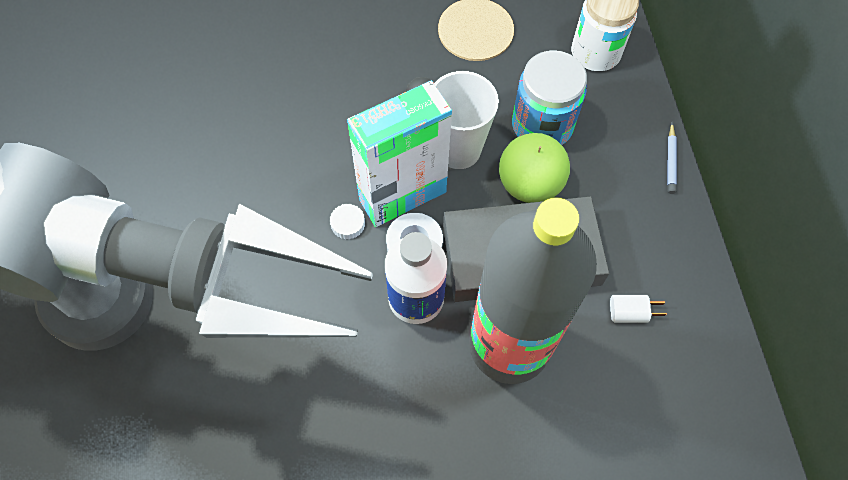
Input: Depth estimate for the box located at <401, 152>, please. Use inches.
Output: 30.4
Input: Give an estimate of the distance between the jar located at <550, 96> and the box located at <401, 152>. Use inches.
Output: 7.4
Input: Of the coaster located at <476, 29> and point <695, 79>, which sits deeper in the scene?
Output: point <695, 79>
